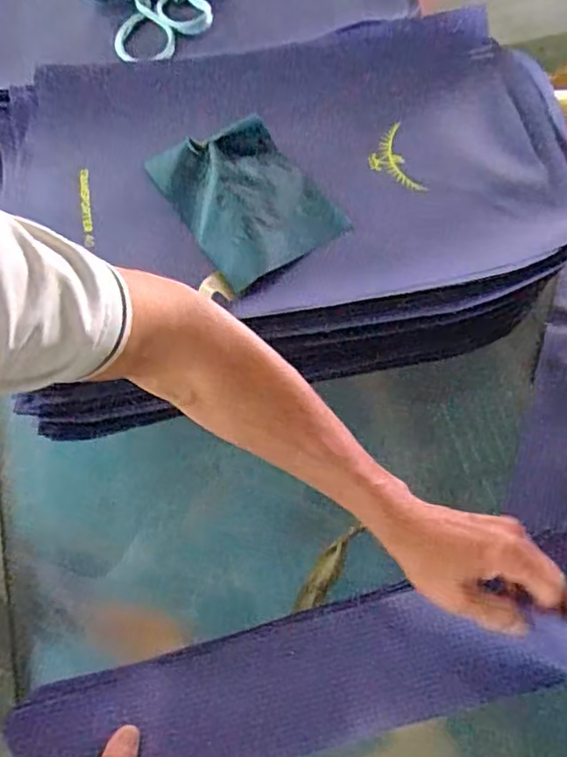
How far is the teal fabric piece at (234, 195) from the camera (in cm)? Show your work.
Opposite edges: (189, 138), (281, 270)
Physical span ~ 15.7 cm
Span in pixels = sqrt((281 - 189)**2 + (270 - 138)**2) = 161 px
Focal length ~ 640 px
Depth = focal length * physical span / span in pixels = 640 * 15.7 / 161 = 62.4 cm
